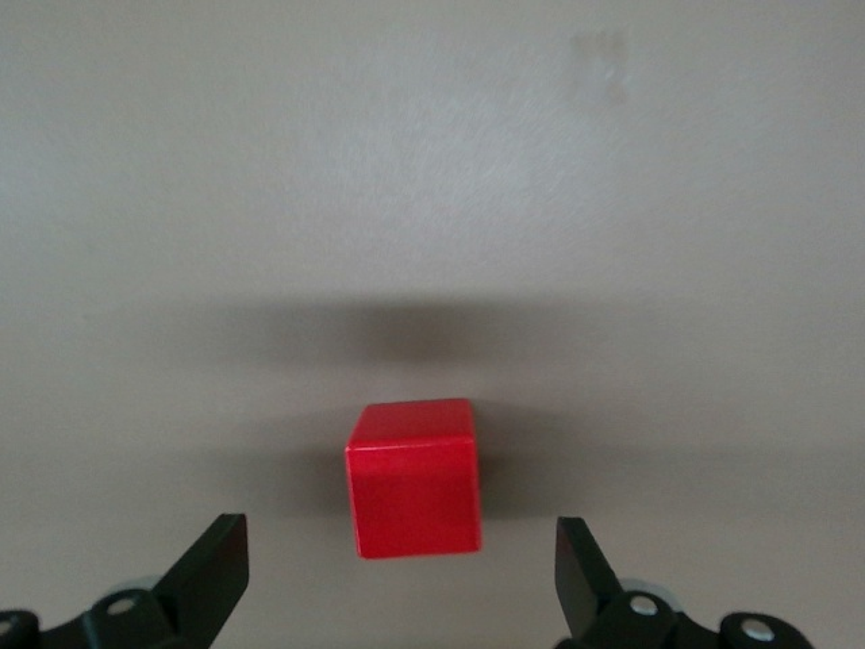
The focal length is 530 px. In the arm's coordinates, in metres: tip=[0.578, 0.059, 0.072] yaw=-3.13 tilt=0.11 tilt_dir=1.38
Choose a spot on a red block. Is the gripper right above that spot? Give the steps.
Red block: at (410, 452)
Going straight down, the gripper lands at: (412, 475)
Gap right in the picture ≈ -0.001 m
Gap up in the picture ≈ 0.009 m
Picture right, in the arm's axes = (cos(yaw), sin(yaw)) = (cos(-3.13), sin(-3.13)) = (-1.000, -0.012)
Picture up, in the arm's axes = (-sin(yaw), cos(yaw)) = (0.012, -1.000)
Move = gap right * picture right + gap up * picture up = -0.001 * (-1.000, -0.012) + 0.009 * (0.012, -1.000) = (0.001, -0.009) m
Target = tip + move = (0.578, 0.059) + (0.001, -0.009) = (0.579, 0.050) m
Distance to move = sqrt(0.001^2 + (-0.009)^2) = 0.009 m
Lined up (within 0.02 m)? 0.009 < 0.02, so yes
